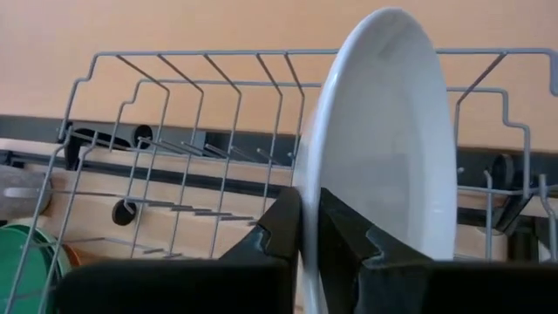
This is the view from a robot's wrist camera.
Work out how far the small white plate at (393, 149) is from the camera's viewpoint. (in m) A rough figure will do. Format: JSON
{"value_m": 0.18}

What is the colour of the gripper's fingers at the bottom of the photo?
The gripper's fingers are black.

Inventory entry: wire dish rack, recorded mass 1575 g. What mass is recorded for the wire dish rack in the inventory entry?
The recorded mass of the wire dish rack is 1575 g.

Which is at less depth: point (331, 27) or point (74, 35)? Format: JSON
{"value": "point (331, 27)"}

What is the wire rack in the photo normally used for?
A wire rack of this kind is normally used for holding dishes while they dry.

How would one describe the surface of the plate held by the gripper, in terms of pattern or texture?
Plain and smooth, without a pattern

Estimate how far point (74, 35) lies from the small white plate at (393, 149) in the physical scene. (in m) A rough figure will do. Format: JSON
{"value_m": 0.71}

